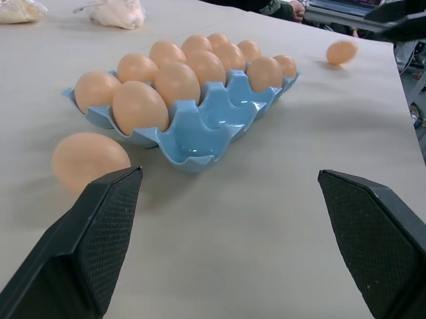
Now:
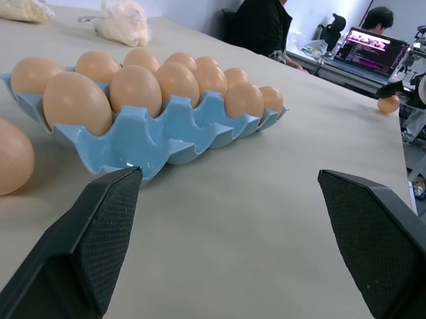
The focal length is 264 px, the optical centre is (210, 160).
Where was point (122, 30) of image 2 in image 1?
[119, 15]
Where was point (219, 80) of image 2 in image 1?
[238, 56]
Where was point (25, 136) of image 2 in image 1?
[119, 145]
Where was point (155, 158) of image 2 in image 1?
[215, 142]
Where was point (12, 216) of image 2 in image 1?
hidden
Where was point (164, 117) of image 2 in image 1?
[206, 103]
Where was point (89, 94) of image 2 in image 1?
[150, 97]
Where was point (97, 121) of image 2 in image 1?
[162, 120]
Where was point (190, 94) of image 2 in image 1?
[220, 77]
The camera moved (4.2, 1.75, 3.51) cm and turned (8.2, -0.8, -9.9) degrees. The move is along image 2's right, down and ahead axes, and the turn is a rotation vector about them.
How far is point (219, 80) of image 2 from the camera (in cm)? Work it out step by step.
Same point in image 1: (238, 56)
Lens distortion: small
With the camera's turn undone = (238, 56) rotated by (-8.2, 0.8, 9.9) degrees = (254, 104)
Disparity in x = 254 − 219 = 35 px
Pixels from centre = 254 − 210 = 44 px
Depth = (focal length × move right − pixels from centre × move ahead) ÷ disparity = (264 × 4.2 − 44 × 3.51) ÷ 35 = (1108.8 − 154.44) ÷ 35 = 954.36 ÷ 35 = 27.3 cm
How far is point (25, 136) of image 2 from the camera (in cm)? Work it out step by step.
Same point in image 1: (119, 145)
Lens distortion: small
With the camera's turn undone = (119, 145) rotated by (-8.2, 0.8, 9.9) degrees = (124, 168)
Disparity in x = 124 − 25 = 99 px
Pixels from centre = 124 − 210 = -86 px
Depth = (focal length × move right − pixels from centre × move ahead) ÷ disparity = (264 × 4.2 − (-86) × 3.51) ÷ 99 = (1108.8 − (-301.86)) ÷ 99 = 1410.66 ÷ 99 = 14.2 cm
